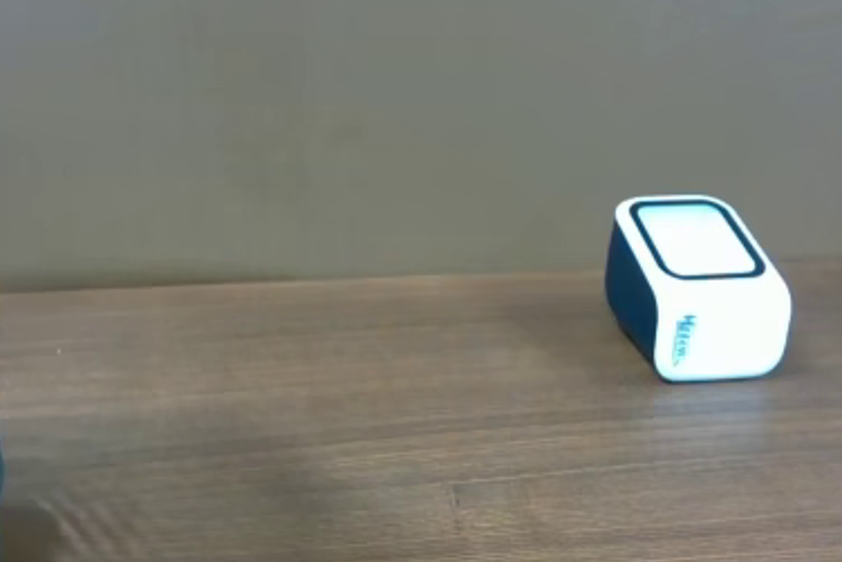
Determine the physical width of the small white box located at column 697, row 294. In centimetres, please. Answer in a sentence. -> Edge to edge, the small white box located at column 697, row 294 spans 12.0 centimetres.
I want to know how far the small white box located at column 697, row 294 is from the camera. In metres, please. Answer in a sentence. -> Measured from the camera, the small white box located at column 697, row 294 is 0.451 metres away.
